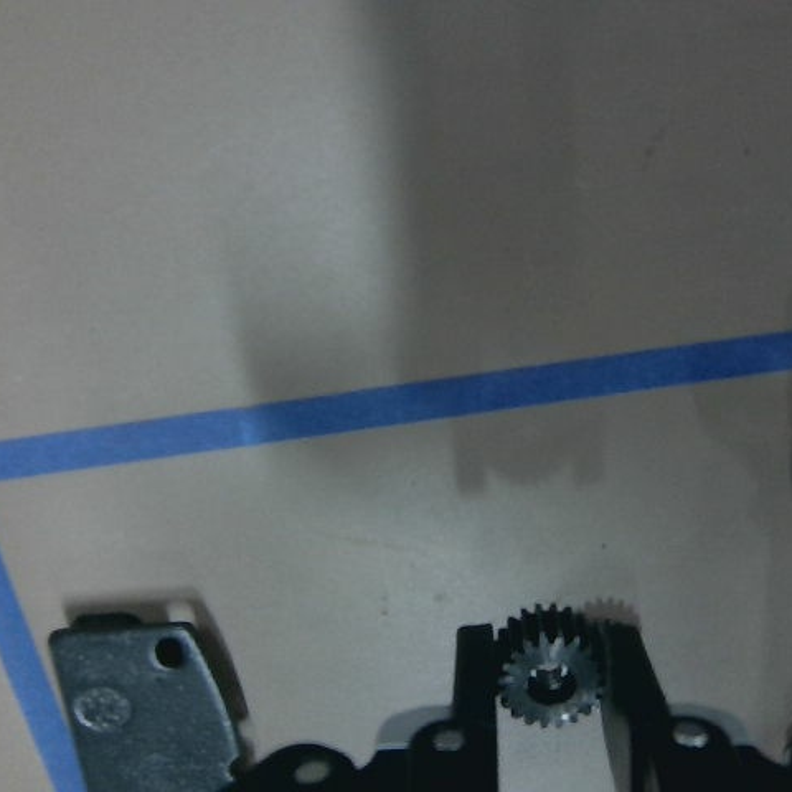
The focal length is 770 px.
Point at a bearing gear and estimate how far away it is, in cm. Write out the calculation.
Location: (551, 680)
Endpoints: (502, 666), (601, 666)
Span in pixels = 601 − 502 = 99 px
True span ≈ 1.8 cm
Distance from the camera = focal length × true span / span in pixels = 770 × 1.8 / 99 = 14.0 cm
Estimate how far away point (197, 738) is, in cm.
19.8
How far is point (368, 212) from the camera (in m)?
0.167
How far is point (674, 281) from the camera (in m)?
0.176
